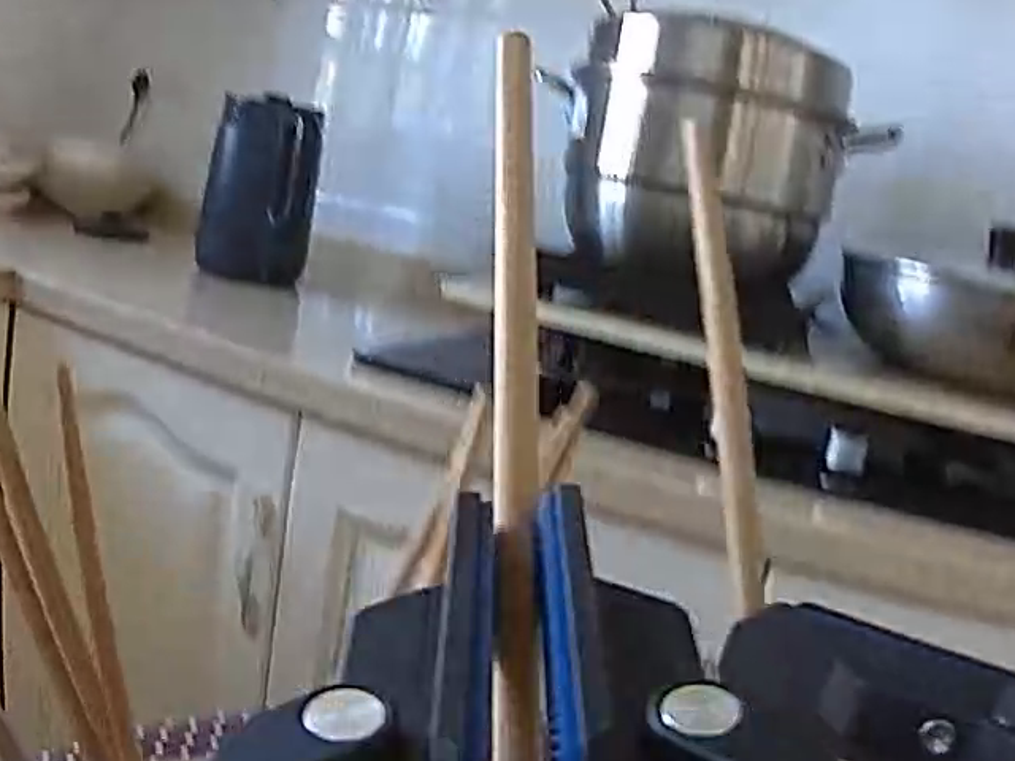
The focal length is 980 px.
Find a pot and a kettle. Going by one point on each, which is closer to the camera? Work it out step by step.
Pot: at (969, 325), depth ≈ 72.9 cm
Kettle: at (264, 168), depth ≈ 112.9 cm
Compare the depths: 72.9 < 112.9
Closer to the camera: pot
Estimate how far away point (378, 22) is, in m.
1.441
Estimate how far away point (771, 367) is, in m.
0.767
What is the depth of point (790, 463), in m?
0.763
